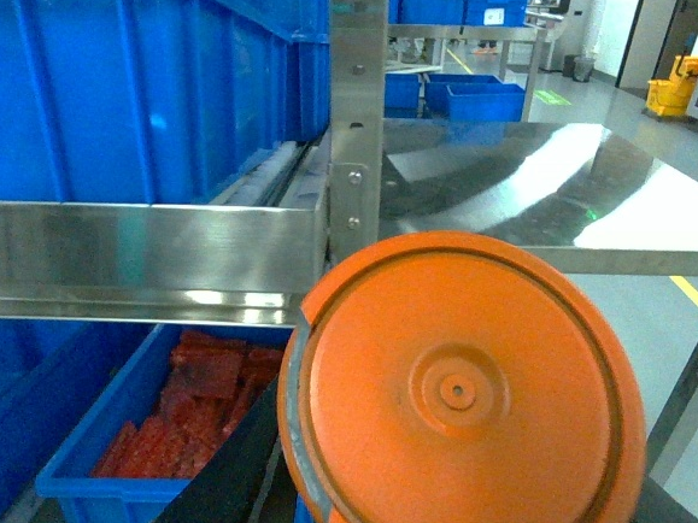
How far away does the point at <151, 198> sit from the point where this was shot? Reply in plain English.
About 0.354 metres from the camera.
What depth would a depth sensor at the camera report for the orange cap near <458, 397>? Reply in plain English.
It's roughly 0.064 metres from the lens.
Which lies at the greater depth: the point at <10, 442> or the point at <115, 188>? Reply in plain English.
It would be the point at <10, 442>.
